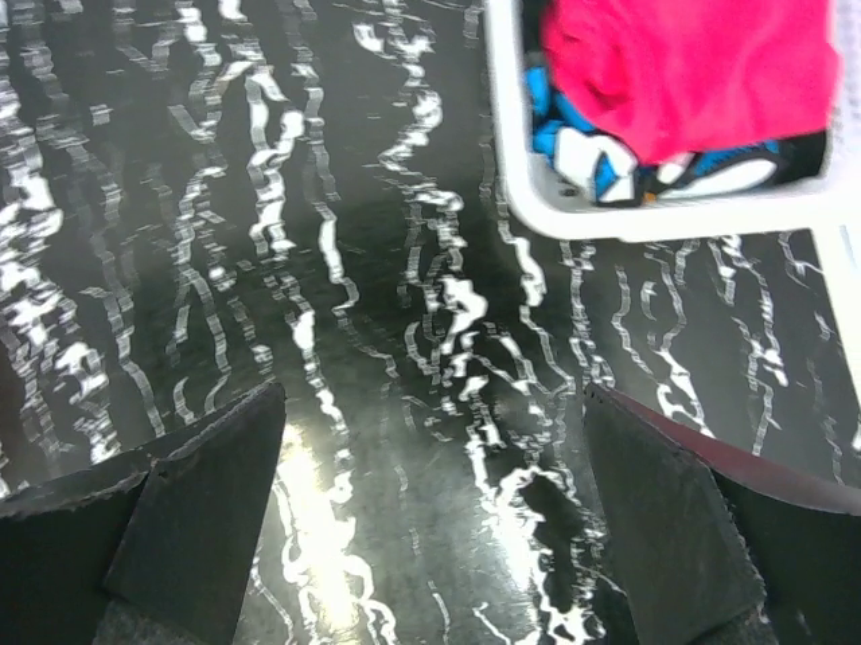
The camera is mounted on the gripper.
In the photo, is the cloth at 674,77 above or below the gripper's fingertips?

The cloth at 674,77 appears above the gripper's fingertips in the photo.

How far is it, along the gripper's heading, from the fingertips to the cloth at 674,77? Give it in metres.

Along the tool axis, the cloth at 674,77 sits beyond the tool tip by 0.230 m.

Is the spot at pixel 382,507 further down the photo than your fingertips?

Yes.

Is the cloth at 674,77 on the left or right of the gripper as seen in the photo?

To grasp the cloth at 674,77, the jaws have to slide right.

